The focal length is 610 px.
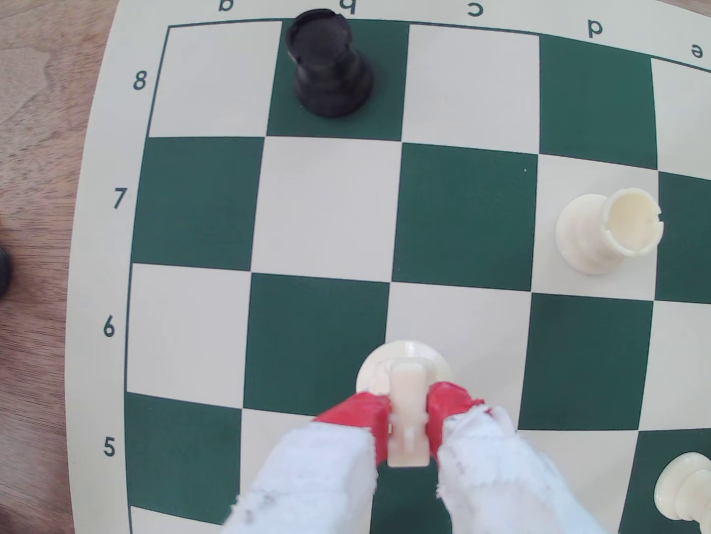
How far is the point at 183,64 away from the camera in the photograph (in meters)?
0.166

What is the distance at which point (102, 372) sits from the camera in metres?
0.164

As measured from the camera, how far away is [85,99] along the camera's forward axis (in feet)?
0.555

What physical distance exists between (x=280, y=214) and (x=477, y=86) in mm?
64

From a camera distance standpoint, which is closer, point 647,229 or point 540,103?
point 647,229

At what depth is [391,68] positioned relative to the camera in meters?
0.161

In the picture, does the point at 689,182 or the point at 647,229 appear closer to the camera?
the point at 647,229

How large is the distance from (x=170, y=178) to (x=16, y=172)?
0.061 m

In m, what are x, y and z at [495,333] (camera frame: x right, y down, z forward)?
(0.036, 0.017, 0.155)

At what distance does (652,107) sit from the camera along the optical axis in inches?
6.07

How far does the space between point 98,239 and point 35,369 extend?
0.157ft

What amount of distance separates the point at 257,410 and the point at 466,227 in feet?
0.243

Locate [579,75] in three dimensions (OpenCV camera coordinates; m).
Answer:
(0.064, -0.055, 0.156)

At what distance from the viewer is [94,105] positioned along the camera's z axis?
0.168m

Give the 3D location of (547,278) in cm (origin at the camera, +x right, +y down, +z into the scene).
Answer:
(5.0, 0.3, 15.5)

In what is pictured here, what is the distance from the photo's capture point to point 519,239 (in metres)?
0.156

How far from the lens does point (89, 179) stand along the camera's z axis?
0.167m

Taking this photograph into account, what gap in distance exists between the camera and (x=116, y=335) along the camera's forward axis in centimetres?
16.4

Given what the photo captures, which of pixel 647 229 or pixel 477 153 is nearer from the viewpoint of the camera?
pixel 647 229

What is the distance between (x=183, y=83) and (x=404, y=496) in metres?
0.133

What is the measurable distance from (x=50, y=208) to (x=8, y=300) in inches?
1.36
